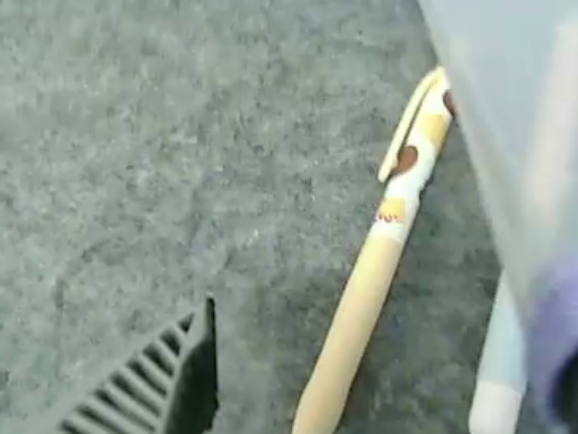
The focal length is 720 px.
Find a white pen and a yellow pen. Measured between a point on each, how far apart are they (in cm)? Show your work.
White pen: at (499, 371), depth ≈ 18.7 cm
Yellow pen: at (369, 299), depth ≈ 20.0 cm
Gap across the image ≈ 3.6 cm
Depth gap = 20.0 − 18.7 = 1.3 cm
Distance = √(gap across the image² + depth gap²) = √(3.6² + 1.3²) = 3.8 cm
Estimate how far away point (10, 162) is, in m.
0.24
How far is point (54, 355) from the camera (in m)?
0.20
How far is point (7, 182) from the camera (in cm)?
23.3
